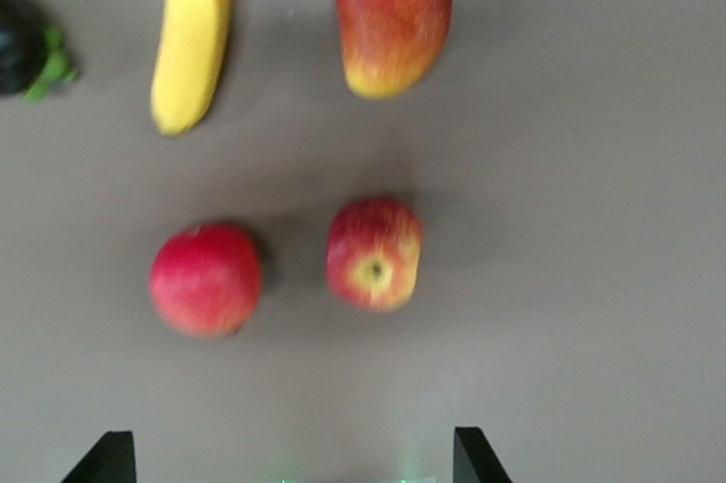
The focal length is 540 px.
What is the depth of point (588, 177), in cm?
36.7
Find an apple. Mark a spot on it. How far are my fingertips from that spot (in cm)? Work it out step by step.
Where the fingertips would meet: pixel (297, 441), depth ≈ 16.4 cm
Apple: pixel (375, 234), depth ≈ 34.5 cm
Ahead = object depth - fingertip depth = 34.5 - 16.4 = 18.1 cm
Right of the fingertips ≈ 3.8 cm
Down from the fingertips ≈ -6.4 cm
Straight-line distance = √(ahead² + right² + down²) = √(18.1² + 3.8² + (-6.4)²) = 19.6 cm
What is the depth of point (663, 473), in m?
0.532
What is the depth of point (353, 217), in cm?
35.6
